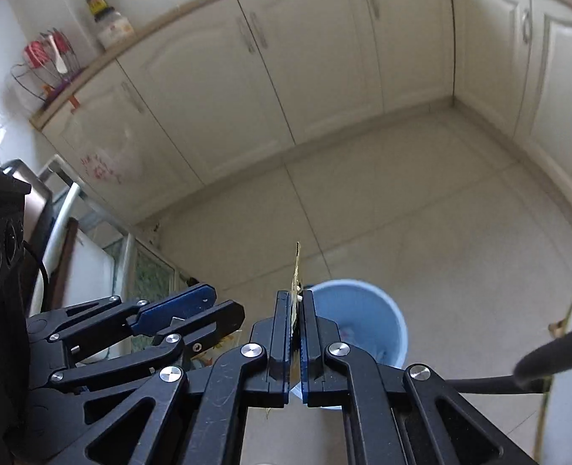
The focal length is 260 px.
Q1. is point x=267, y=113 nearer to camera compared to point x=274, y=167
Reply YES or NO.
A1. YES

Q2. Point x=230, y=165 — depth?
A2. ~104.4 centimetres

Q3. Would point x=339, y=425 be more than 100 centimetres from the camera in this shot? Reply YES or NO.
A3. NO

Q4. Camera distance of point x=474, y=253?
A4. ~65.3 centimetres

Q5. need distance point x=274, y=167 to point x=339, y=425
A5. ~99.8 centimetres

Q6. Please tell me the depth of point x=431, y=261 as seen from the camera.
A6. ~69.6 centimetres

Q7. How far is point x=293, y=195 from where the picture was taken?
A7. ~100.7 centimetres

